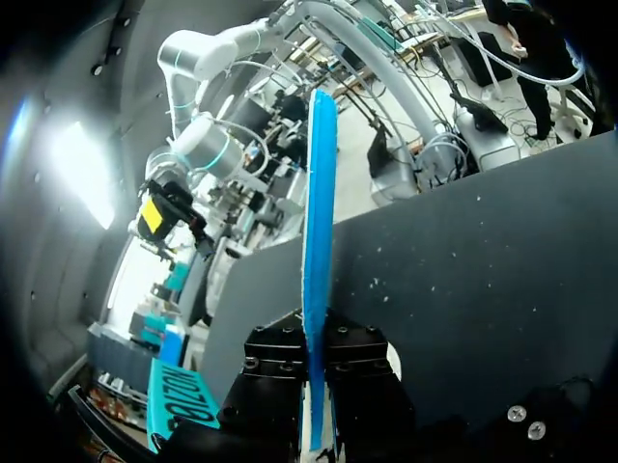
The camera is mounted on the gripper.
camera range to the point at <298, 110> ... 3.421 meters
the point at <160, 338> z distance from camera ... 1.188 meters
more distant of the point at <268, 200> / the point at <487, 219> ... The point at <268, 200>
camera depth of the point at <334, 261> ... 0.272 meters
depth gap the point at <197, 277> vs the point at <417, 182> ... 0.314 meters
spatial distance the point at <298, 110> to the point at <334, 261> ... 4.073 meters
